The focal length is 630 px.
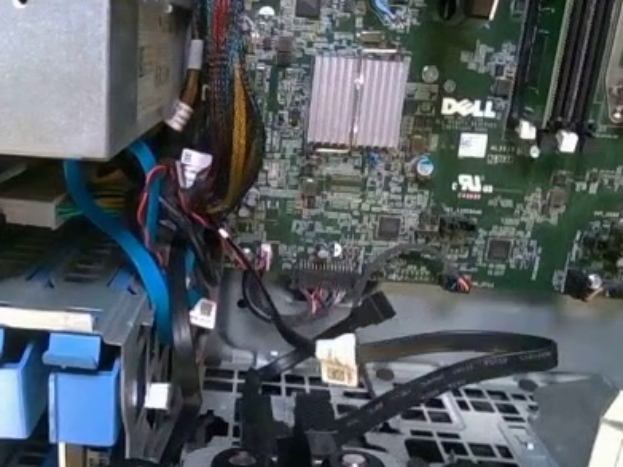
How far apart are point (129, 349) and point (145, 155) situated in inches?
2.74

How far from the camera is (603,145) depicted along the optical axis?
12.75 inches

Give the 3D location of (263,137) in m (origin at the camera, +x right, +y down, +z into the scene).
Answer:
(-0.019, -0.037, 0.243)

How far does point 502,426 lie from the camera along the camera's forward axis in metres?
0.333

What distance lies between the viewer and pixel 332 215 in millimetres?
324

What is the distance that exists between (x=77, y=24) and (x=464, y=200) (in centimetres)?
22.3

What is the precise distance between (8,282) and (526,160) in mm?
245

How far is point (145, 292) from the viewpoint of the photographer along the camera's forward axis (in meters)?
0.232

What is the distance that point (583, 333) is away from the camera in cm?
36.8

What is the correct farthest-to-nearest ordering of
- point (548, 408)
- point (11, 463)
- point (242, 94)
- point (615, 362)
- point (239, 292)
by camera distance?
point (615, 362)
point (239, 292)
point (548, 408)
point (11, 463)
point (242, 94)

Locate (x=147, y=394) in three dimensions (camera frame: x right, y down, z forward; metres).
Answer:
(-0.068, 0.066, 0.254)

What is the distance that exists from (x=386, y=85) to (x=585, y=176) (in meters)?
0.112

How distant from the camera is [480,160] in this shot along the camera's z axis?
32.1cm

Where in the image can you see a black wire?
(472, 364)

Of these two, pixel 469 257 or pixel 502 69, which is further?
pixel 469 257

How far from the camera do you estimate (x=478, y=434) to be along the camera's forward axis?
0.322m

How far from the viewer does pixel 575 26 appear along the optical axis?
0.298m

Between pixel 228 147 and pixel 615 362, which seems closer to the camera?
pixel 228 147
